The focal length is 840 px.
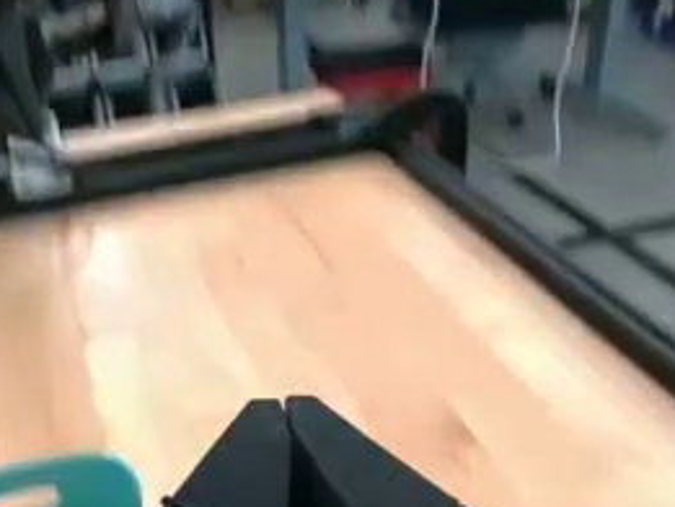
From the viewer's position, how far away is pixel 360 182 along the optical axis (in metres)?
0.730

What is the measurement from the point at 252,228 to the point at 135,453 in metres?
0.259

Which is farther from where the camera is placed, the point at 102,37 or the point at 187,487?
the point at 102,37

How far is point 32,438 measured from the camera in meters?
0.442

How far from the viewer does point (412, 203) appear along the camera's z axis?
69.2cm

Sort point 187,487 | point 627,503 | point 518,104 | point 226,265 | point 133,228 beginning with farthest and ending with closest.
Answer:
1. point 518,104
2. point 133,228
3. point 226,265
4. point 627,503
5. point 187,487

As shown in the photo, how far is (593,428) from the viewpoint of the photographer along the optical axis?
0.456 metres

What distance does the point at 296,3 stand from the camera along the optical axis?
281.0 centimetres

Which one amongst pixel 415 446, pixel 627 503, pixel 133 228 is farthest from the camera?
pixel 133 228

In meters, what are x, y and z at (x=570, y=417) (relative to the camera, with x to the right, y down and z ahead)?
(0.120, 0.087, 0.464)

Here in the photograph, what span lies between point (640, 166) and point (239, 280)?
242.1 cm

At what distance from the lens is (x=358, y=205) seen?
0.690 meters

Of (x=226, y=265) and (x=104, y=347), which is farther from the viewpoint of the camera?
(x=226, y=265)

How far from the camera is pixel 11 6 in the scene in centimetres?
49.0

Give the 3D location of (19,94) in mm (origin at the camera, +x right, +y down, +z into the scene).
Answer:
(-187, -94, 475)

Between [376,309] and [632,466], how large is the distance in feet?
0.608

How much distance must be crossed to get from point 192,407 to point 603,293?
0.847 ft

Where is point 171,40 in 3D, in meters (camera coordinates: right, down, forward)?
(-0.455, -0.581, 2.270)

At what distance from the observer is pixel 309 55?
285.8cm

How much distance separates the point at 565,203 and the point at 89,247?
212.2 cm

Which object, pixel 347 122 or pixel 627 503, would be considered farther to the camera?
pixel 347 122

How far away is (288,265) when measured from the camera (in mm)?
607

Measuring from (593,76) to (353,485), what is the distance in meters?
3.379
